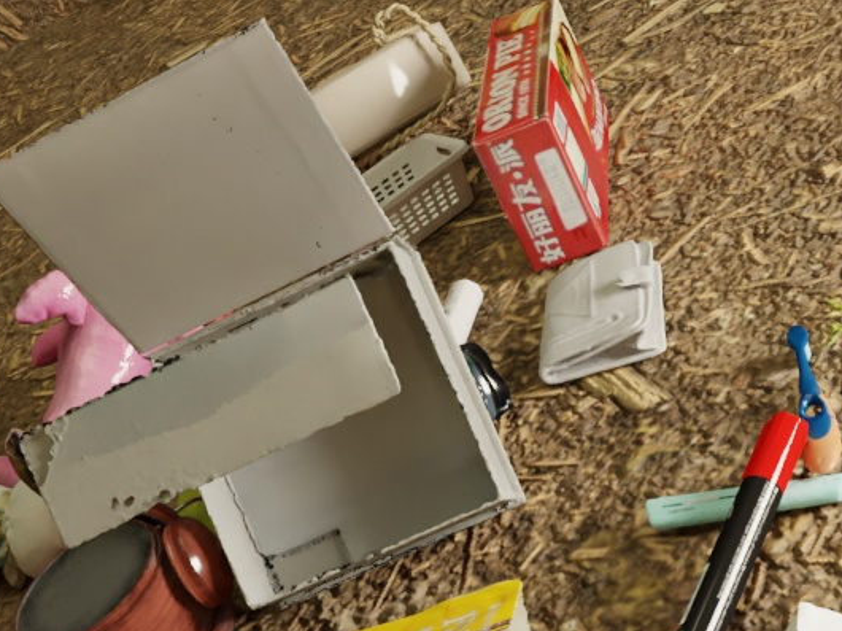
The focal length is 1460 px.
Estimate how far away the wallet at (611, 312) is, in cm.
93.8
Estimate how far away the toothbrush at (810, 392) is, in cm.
77.3
